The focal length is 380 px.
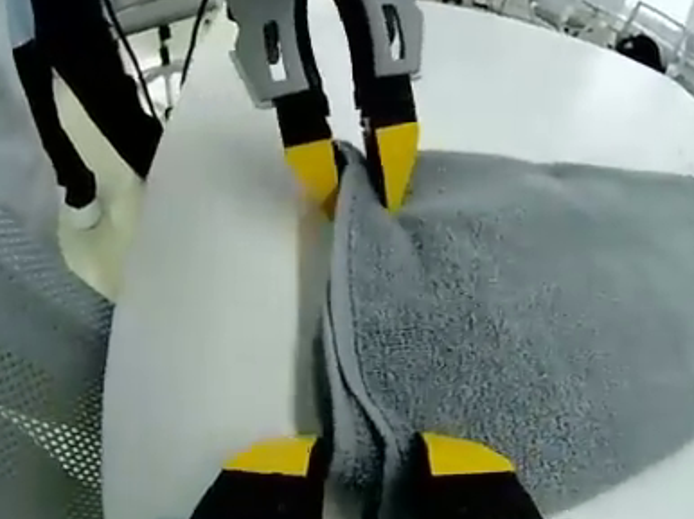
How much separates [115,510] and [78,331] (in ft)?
0.257

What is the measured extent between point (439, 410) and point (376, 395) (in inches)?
0.88

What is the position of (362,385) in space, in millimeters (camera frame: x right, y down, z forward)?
(5, 41, 119)

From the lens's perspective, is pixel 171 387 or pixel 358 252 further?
pixel 358 252

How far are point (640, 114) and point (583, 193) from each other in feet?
1.191

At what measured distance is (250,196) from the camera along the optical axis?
192 millimetres

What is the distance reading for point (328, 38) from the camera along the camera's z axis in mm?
355

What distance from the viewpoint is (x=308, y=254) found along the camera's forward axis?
6.79 inches

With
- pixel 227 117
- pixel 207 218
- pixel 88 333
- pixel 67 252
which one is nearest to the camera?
pixel 88 333

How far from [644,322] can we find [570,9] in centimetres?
358.6

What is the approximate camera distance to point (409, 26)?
142 millimetres

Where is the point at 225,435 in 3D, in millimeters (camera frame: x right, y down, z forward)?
(-43, 62, 119)

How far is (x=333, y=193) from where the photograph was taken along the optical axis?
16.9 centimetres

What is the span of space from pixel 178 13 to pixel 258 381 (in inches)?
70.15

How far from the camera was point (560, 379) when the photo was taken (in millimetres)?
126

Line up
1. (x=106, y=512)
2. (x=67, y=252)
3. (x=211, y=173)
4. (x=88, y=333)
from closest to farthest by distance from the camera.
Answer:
1. (x=106, y=512)
2. (x=88, y=333)
3. (x=211, y=173)
4. (x=67, y=252)

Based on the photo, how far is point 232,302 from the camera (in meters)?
0.153

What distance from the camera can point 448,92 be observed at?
0.294 metres

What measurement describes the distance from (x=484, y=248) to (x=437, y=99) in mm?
173

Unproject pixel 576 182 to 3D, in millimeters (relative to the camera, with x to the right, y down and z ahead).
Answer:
(141, -49, 201)

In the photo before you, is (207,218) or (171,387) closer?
(171,387)

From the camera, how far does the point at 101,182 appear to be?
4.205 ft

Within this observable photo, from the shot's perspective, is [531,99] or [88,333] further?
[531,99]
